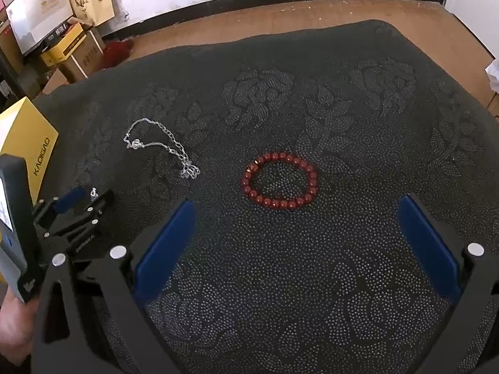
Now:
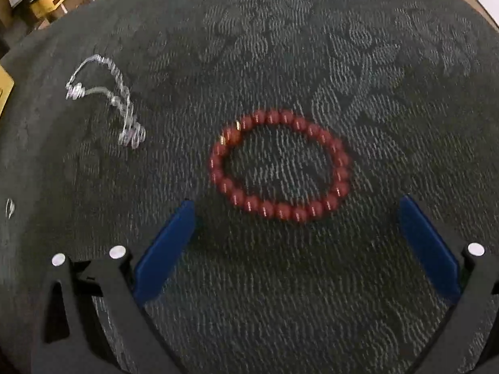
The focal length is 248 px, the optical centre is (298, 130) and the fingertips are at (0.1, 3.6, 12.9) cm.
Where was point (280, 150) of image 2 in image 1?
[280, 173]
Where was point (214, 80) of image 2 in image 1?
[238, 136]
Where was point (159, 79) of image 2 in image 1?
[202, 136]
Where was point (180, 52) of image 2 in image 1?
[211, 118]
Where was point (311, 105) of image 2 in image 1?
[296, 147]
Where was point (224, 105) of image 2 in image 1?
[246, 151]
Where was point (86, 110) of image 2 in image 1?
[148, 156]
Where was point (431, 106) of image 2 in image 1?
[370, 138]
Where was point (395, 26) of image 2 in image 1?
[350, 85]
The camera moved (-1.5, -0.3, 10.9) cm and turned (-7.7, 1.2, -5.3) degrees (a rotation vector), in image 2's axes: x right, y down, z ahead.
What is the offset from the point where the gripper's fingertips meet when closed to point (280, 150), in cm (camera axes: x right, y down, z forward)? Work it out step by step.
Match in image 1: (280, 173)
Lens distortion: too large to triangulate
Depth by eye ≈ 12.8 cm
Right of the camera = (x - centre x) × depth / focal length = (280 - 298) × 12.8 / 248 = -0.9 cm
Down from the camera = (y - centre y) × depth / focal length = (150 - 130) × 12.8 / 248 = 1.0 cm
Offset = (right, down, depth) - fingertips = (-0.9, 1.0, 12.8) - (0.1, 3.6, 12.9) = (-1.0, -2.6, -0.1) cm
Is that point where the fingertips would close? no
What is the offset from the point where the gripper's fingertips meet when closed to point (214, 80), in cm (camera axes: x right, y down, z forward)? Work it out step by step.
Match in image 1: (238, 136)
Lens distortion: too large to triangulate
Depth by eye ≈ 15.1 cm
Right of the camera ≈ -5.4 cm
Down from the camera ≈ -3.2 cm
Offset = (right, down, depth) - fingertips = (-5.4, -3.2, 15.1) - (0.1, 3.6, 12.9) = (-5.5, -6.8, 2.2) cm
Is that point where the fingertips would close? no
